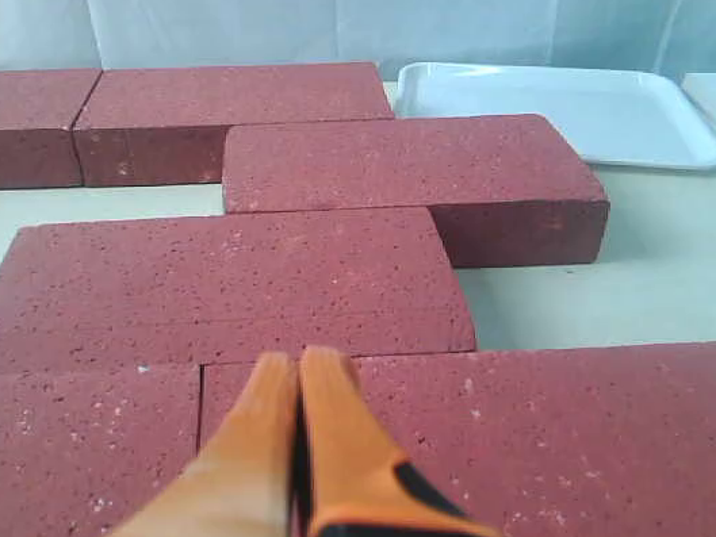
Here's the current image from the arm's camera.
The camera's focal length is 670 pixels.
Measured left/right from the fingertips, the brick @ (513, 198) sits 13.2 centimetres right.
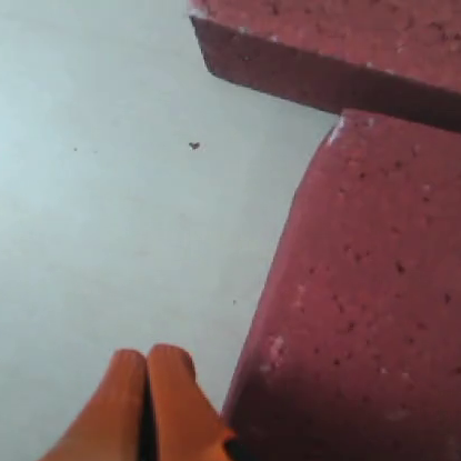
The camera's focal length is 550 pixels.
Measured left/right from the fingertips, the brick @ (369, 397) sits 5.0 centimetres right.
